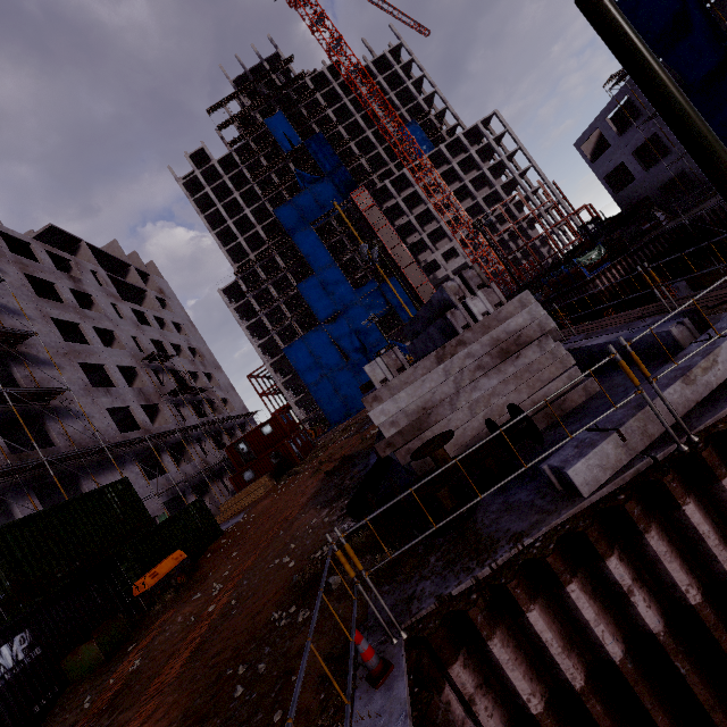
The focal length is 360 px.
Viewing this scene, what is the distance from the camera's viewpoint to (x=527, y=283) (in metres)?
50.2

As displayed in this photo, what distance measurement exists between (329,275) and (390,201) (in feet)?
66.8

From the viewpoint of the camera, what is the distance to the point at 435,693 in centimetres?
321

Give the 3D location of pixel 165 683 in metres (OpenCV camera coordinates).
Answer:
(-3.60, 5.80, 6.60)

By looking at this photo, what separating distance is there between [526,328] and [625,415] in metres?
2.75

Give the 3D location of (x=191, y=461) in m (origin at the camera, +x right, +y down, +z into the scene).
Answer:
(-15.74, 8.99, 33.25)

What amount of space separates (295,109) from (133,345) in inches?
2404

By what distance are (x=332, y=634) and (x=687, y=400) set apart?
5.60 metres

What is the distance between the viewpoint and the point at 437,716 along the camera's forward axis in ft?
10.1

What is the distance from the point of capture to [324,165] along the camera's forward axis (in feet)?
225

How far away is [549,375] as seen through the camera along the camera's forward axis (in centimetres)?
736

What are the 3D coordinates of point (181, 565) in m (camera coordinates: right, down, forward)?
(-7.10, 7.85, 14.15)

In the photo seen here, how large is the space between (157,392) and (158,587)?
81.0 ft

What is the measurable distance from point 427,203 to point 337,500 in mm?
64333

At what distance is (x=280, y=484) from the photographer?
91.0 feet

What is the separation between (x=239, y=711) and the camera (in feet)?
15.2

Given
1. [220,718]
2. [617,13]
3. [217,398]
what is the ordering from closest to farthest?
1. [220,718]
2. [617,13]
3. [217,398]

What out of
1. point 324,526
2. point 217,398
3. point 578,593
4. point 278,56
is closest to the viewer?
point 578,593

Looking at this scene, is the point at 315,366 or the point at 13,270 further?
the point at 315,366

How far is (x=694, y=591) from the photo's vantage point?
3.79 meters

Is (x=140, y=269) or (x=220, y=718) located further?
(x=140, y=269)

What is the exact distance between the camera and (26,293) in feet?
85.5

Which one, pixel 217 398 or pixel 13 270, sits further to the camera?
pixel 217 398
